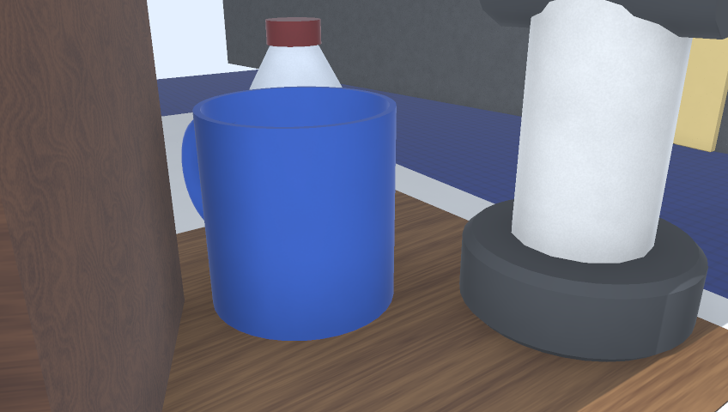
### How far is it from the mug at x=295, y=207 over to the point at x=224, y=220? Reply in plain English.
3.3cm or so.

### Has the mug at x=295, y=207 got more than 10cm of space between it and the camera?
Yes

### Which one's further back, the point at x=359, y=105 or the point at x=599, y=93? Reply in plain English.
The point at x=359, y=105 is deeper.

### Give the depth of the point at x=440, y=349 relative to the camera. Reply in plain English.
Around 25.2cm.

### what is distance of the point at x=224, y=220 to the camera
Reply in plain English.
24.8cm from the camera.

